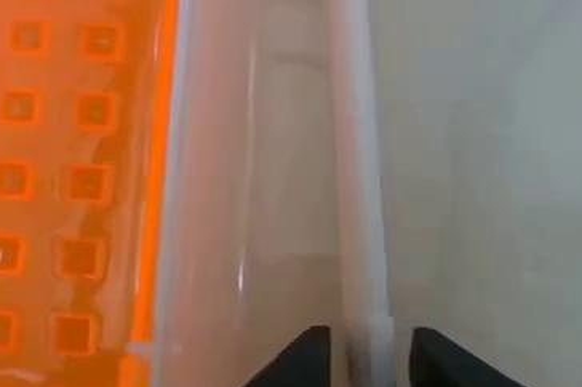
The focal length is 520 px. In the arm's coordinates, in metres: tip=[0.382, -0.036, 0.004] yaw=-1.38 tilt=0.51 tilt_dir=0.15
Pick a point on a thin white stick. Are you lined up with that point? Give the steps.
Thin white stick: pixel (366, 363)
Spot straight below the gripper: (369, 354)
Error right in the image ≈ 0.000 m
Error up in the image ≈ -0.002 m
Image right, in the arm's axes = (cos(yaw), sin(yaw)) = (cos(-1.38), sin(-1.38)) = (0.190, -0.982)
Image up, in the arm's axes = (-sin(yaw), cos(yaw)) = (0.982, 0.190)
Move = error right × image right + error up × image up = 0.000 × (0.190, -0.982) + (-0.002) × (0.982, 0.190) = (-0.002, 0.000) m
Target = tip + move = (0.382, -0.036) + (-0.002, 0.000) = (0.380, -0.036) m
Length of the move = √((-0.002)² + 0.000²) = 0.002 m
Lined up (within 0.02 m)? 0.002 < 0.02, so yes
